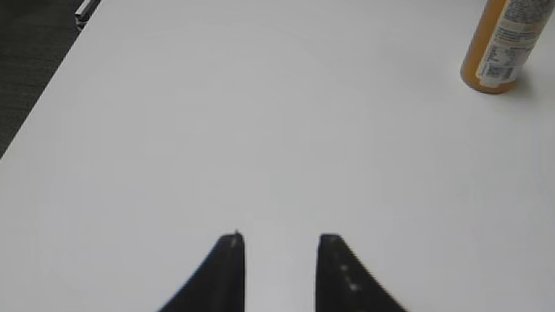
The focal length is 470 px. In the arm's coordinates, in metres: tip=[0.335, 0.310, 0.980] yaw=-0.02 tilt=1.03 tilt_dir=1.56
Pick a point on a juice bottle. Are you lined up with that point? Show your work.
Juice bottle: at (516, 13)
Going straight down, the gripper lands: below the picture
Offset right in the picture ≈ 0.205 m
Offset up in the picture ≈ 0.298 m
Picture right, in the arm's axes = (cos(yaw), sin(yaw)) = (cos(-0.02), sin(-0.02)) = (1.000, -0.020)
Picture up, in the arm's axes = (-sin(yaw), cos(yaw)) = (0.020, 1.000)
Move = offset right × picture right + offset up × picture up = 0.205 × (1.000, -0.020) + 0.298 × (0.020, 1.000) = (0.211, 0.294) m
New position = tip + move = (0.335, 0.310) + (0.211, 0.294) = (0.546, 0.604) m
Distance to move = √(0.211² + 0.294²) = 0.362 m
Lined up (within 0.02 m)? 0.362 ≥ 0.02, so no
